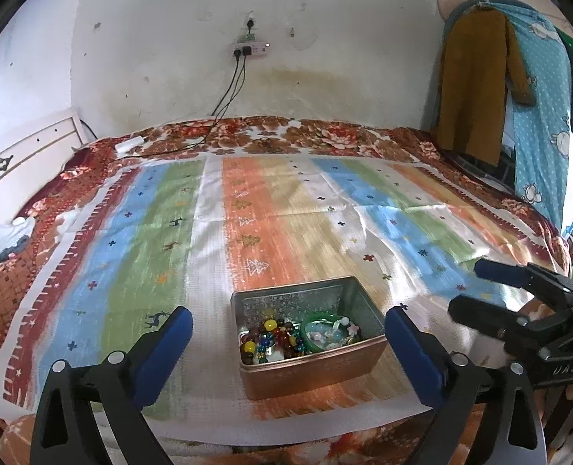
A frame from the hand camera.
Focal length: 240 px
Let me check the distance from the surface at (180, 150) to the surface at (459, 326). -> The distance from the surface at (180, 150) to the surface at (459, 326) is 101.5 centimeters.
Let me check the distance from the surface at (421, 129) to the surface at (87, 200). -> The distance from the surface at (421, 129) to the surface at (87, 200) is 174.7 centimeters.
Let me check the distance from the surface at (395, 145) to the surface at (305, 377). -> The distance from the surface at (395, 145) to the surface at (305, 377) is 123.7 centimeters.
